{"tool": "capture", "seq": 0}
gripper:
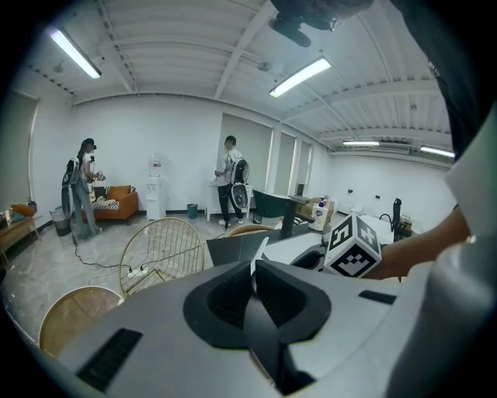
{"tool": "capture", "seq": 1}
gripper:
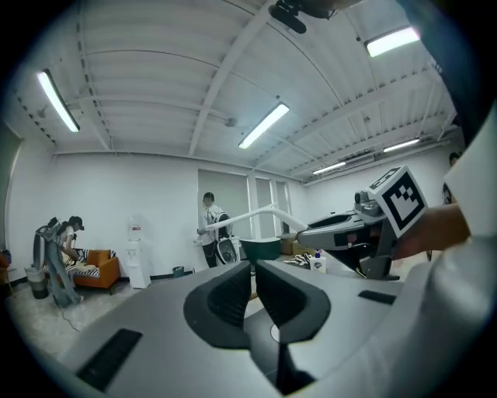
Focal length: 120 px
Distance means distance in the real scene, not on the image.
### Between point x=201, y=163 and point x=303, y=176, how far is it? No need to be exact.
About 3.9 m

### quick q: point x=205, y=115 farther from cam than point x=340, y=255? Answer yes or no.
Yes

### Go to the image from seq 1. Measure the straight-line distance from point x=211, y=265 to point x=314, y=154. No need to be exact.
About 3.8 m

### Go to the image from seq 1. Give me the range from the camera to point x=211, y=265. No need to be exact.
About 1.8 m

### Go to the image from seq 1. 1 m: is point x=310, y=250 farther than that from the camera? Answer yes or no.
Yes

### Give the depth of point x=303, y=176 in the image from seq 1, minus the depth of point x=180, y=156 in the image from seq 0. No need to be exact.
2.4 m

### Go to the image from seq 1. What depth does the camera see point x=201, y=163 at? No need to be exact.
About 2.7 m

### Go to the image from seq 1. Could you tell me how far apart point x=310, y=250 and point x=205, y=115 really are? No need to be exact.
About 3.3 m

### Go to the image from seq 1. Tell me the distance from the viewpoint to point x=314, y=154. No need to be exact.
About 3.1 m

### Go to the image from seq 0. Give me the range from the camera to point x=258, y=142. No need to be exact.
About 3.0 m

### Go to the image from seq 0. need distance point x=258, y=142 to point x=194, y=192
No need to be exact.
About 2.1 m

